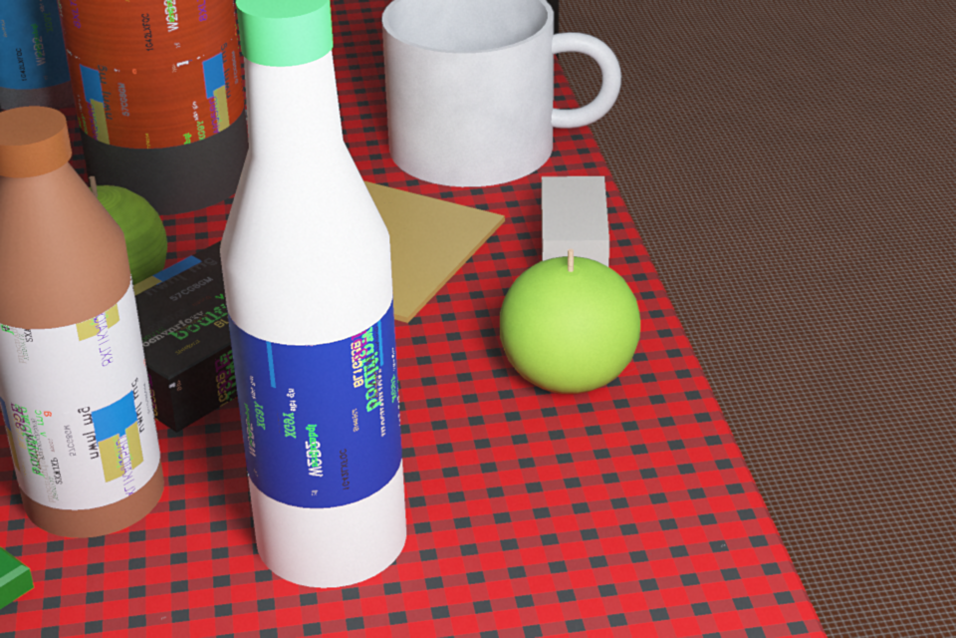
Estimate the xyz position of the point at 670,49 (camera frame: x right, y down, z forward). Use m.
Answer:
(0.342, -0.478, 2.998)

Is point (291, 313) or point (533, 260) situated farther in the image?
point (533, 260)

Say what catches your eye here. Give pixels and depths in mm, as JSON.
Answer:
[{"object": "block", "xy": [575, 217], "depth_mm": 813}]

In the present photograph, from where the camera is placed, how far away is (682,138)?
8.949 feet

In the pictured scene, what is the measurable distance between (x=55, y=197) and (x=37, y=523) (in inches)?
5.88

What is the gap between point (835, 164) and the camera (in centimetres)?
264.6

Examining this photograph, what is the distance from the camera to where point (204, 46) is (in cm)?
84.8

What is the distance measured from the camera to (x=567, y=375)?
725 mm

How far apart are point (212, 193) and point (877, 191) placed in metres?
1.848

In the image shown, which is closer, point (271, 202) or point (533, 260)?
point (271, 202)

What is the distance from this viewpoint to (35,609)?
2.122ft

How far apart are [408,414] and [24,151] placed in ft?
0.722

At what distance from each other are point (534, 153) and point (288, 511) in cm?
33.6

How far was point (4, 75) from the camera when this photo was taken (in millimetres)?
975

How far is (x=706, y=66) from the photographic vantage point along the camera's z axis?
2.940m

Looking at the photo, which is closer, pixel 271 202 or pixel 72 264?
pixel 271 202

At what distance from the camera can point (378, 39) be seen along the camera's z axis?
1.059m

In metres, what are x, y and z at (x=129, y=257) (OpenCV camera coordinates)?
(-0.162, -0.029, 0.787)
